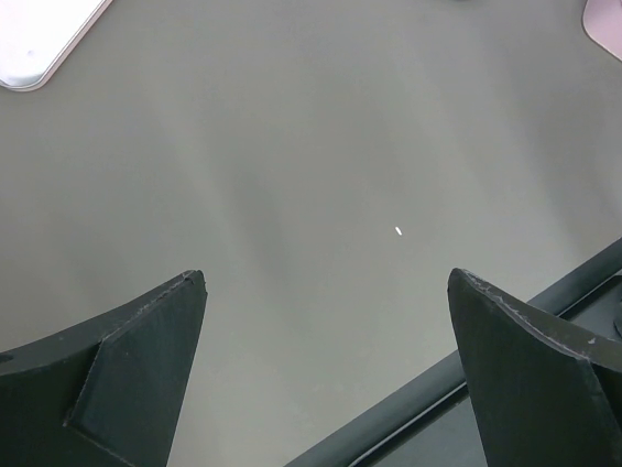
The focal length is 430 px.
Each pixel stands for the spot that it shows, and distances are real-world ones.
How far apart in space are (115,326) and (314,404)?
0.897 ft

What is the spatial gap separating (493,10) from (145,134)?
13.86 inches

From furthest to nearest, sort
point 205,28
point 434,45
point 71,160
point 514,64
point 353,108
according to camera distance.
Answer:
point 514,64, point 434,45, point 353,108, point 205,28, point 71,160

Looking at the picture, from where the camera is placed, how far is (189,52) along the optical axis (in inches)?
13.00

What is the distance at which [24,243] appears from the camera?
291 mm

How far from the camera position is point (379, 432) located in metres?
0.359

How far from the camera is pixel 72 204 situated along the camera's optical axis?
301mm

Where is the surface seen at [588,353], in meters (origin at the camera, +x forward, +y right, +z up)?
(0.075, 0.050, -0.021)

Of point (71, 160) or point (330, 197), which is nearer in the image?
point (71, 160)

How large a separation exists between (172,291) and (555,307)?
0.416m

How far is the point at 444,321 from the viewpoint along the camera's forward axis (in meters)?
0.377

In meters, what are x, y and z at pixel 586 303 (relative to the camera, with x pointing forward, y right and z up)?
(0.430, 0.282, -0.072)

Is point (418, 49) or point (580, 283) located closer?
point (418, 49)

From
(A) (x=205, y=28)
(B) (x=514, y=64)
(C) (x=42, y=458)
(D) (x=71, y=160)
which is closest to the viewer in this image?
(C) (x=42, y=458)

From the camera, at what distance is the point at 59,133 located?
0.989 feet

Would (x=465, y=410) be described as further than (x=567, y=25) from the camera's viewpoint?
No

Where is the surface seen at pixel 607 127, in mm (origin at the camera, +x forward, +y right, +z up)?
(447, 319, 114)

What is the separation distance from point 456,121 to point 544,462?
356 mm

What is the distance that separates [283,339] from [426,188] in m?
0.180

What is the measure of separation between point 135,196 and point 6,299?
10.5 cm

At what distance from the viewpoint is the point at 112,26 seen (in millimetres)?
316

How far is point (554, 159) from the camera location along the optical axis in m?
0.424

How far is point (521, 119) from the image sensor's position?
41.5 cm
